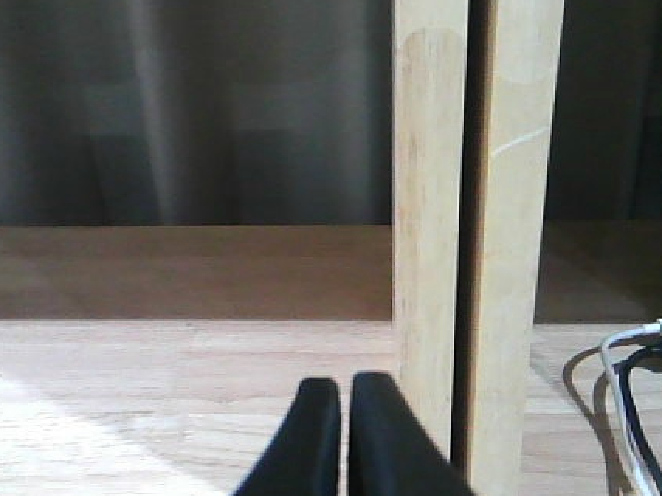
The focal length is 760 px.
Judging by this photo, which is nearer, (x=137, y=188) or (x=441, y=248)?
(x=441, y=248)

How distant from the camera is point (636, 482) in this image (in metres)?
0.310

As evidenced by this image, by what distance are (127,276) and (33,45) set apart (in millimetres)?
222

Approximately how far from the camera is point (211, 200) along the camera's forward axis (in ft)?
2.100

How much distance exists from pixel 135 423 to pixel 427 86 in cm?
23.5

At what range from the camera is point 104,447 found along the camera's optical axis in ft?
1.138

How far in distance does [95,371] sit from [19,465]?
6.8 centimetres

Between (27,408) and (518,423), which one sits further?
(27,408)

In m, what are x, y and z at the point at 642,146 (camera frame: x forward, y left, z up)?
(0.572, -0.233, 0.076)

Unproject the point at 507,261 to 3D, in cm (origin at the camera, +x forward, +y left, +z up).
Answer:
(22.1, -5.1, -0.4)

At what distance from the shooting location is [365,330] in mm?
419

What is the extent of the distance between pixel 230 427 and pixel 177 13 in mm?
345

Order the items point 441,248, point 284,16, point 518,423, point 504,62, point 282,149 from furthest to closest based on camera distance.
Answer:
point 282,149 → point 284,16 → point 518,423 → point 441,248 → point 504,62

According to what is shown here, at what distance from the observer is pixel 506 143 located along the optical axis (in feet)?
0.669

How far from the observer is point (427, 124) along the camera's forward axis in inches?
7.87

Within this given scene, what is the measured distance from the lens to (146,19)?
575mm

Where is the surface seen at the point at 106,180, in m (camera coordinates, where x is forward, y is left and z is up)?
(0.638, 0.186, 0.056)

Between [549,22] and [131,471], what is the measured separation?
25.0 cm

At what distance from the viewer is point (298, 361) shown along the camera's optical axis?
1.298ft

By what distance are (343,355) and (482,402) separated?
15.9 cm

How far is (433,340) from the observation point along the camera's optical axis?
0.231 metres

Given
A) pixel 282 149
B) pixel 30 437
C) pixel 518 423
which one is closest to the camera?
pixel 518 423

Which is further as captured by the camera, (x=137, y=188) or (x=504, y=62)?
(x=137, y=188)
